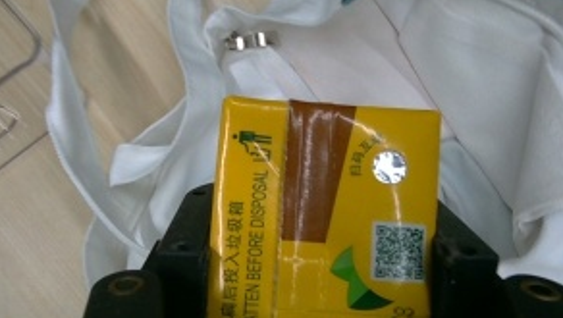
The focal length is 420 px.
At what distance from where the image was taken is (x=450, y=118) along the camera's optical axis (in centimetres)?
25.4

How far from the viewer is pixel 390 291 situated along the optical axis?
0.246 ft

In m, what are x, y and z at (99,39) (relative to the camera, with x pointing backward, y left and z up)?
(-0.265, 0.116, 0.076)

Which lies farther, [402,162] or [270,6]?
[270,6]

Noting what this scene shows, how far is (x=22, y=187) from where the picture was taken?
0.797 feet

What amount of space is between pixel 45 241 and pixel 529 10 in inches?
11.28

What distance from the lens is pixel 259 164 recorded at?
77 millimetres

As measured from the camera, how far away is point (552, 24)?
0.668 ft

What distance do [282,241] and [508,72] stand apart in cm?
19.6

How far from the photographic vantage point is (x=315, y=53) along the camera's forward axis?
264 millimetres

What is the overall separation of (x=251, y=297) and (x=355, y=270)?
0.064 feet

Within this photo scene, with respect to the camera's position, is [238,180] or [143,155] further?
[143,155]

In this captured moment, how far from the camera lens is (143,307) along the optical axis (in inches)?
2.38

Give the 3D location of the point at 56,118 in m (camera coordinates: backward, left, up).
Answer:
(-0.191, 0.104, 0.019)

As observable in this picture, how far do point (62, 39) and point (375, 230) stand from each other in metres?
0.218

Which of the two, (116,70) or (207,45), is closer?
(207,45)

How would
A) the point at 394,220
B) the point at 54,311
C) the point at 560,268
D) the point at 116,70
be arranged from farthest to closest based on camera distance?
the point at 116,70 > the point at 54,311 > the point at 560,268 > the point at 394,220

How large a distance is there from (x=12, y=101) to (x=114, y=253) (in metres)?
0.115

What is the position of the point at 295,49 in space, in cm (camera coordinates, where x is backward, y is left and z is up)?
(-26.4, -0.9, 6.8)

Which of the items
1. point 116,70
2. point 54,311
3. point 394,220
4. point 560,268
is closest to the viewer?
point 394,220

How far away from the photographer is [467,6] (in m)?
0.220

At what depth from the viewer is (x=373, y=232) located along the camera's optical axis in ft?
0.251

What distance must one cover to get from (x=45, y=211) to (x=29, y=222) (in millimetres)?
11
